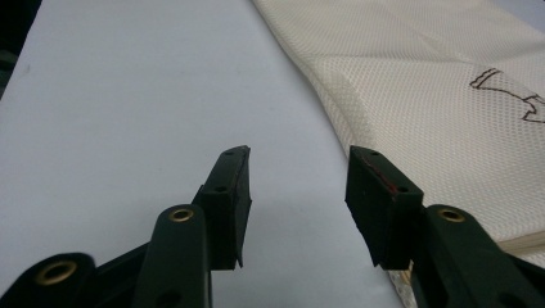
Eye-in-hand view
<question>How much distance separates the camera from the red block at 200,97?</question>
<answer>not in the image</answer>
<question>Please tell me the depth of point 45,14 as seen from the camera.</question>
<answer>25.3 cm</answer>
